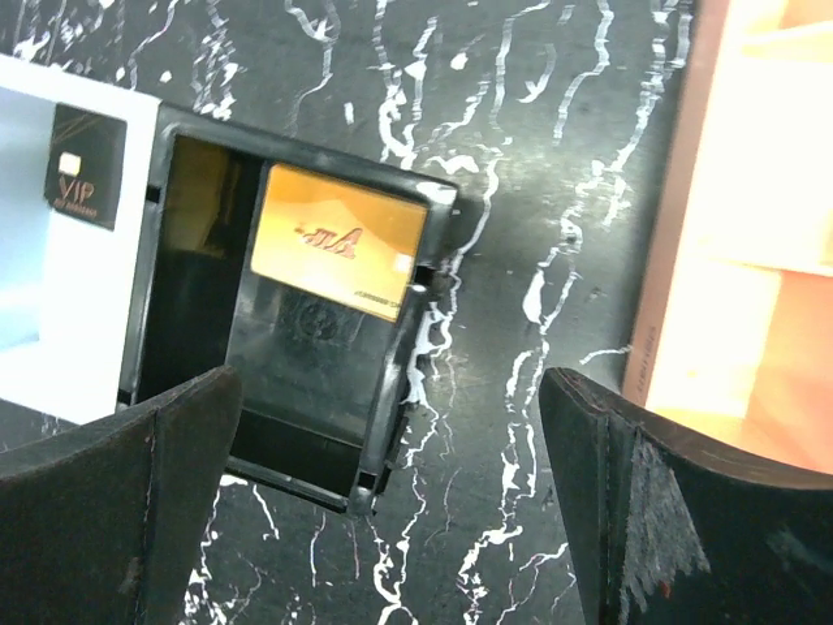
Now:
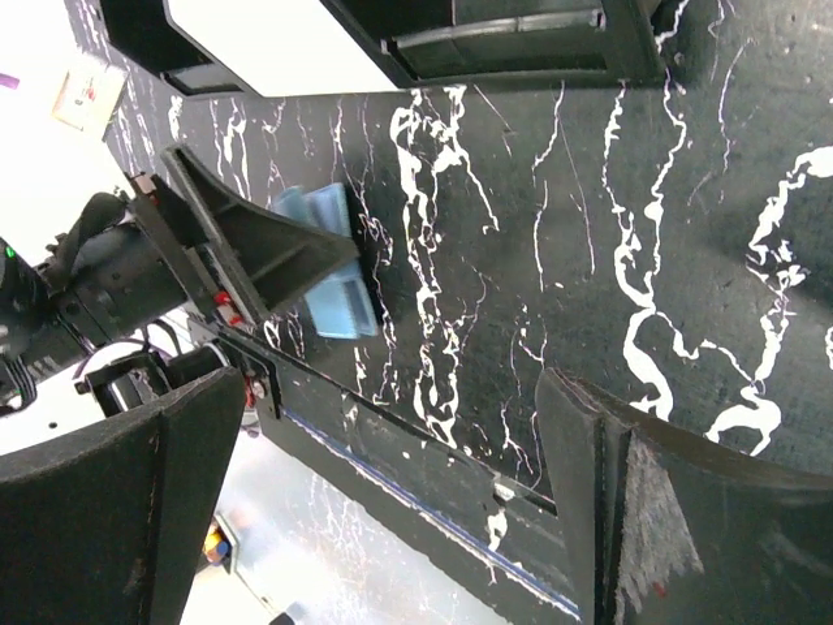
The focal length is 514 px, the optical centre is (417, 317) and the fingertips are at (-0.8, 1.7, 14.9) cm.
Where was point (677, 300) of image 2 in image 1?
[415, 601]
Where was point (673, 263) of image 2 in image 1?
[413, 580]
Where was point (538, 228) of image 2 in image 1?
[314, 543]
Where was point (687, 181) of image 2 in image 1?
[424, 532]
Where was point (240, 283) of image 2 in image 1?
out of view
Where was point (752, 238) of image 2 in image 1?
[460, 570]
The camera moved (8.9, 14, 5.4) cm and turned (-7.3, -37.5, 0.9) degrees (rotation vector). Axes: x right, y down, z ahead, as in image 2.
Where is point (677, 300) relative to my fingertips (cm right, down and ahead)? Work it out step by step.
Same point in image 1: (415, 601)
Lens distortion: small
With the camera's turn undone = (415, 601) rotated by (7.3, 37.5, -0.9) degrees = (800, 574)
Parallax in y = 574 - 300 = 274 px
Pixels from centre = 574 - 317 = 257 px
Depth = (focal length · move down - pixels from centre · move ahead) / parallax = (514 · 14 - 257 · 5.4) / 274 = (7196 - 1387.8) / 274 = 5808.2 / 274 = 21.2 cm
Right of the camera = (x - centre x) · depth / focal length = (677 - 417) · 21.2 / 514 = 10.7 cm
Down from the camera = (y - centre y) · depth / focal length = (300 - 317) · 21.2 / 514 = -0.7 cm
From the fingertips = (right, down, depth) - fingertips = (10.7, -0.7, 21.2) - (-0.8, 1.7, 14.9) = (11.5, -2.4, 6.3) cm
If I closed now, would that point be between the fingertips? no
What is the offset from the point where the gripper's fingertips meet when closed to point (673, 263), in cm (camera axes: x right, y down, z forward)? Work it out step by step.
Same point in image 1: (413, 580)
Lens distortion: small
With the camera's turn undone = (413, 580) rotated by (7.3, 37.5, -0.9) degrees = (797, 550)
Parallax in y = 550 - 263 = 287 px
Pixels from centre = 550 - 317 = 233 px
Depth = (focal length · move down - pixels from centre · move ahead) / parallax = (514 · 14 - 233 · 5.4) / 287 = (7196 - 1258.2) / 287 = 5937.8 / 287 = 20.7 cm
Right of the camera = (x - centre x) · depth / focal length = (673 - 417) · 20.7 / 514 = 10.3 cm
Down from the camera = (y - centre y) · depth / focal length = (263 - 317) · 20.7 / 514 = -2.2 cm
From the fingertips = (right, down, depth) - fingertips = (10.3, -2.2, 20.7) - (-0.8, 1.7, 14.9) = (11.1, -3.9, 5.8) cm
If I closed now, would that point be between the fingertips? no
